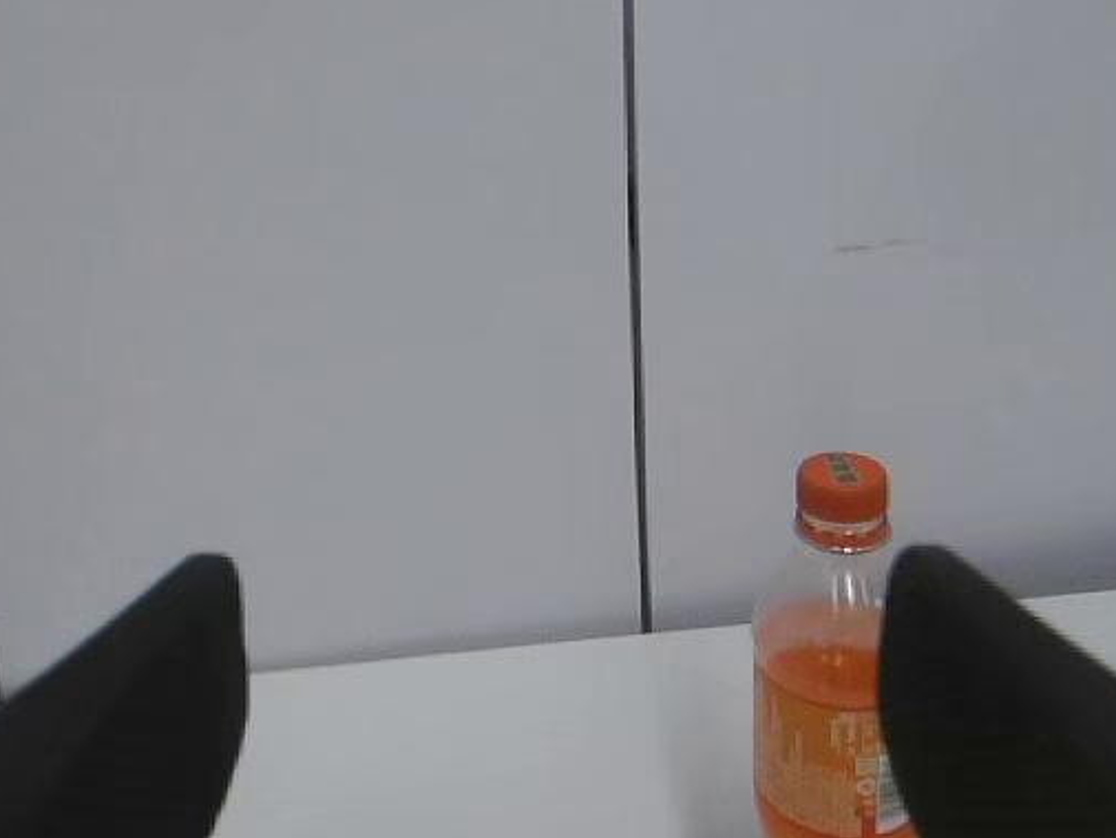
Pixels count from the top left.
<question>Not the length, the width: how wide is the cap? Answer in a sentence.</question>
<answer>To grasp the cap, the gripper must open about 2.8 centimetres.</answer>
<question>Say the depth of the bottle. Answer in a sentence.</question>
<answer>Measured from the camera, the bottle is 36.9 centimetres away.</answer>
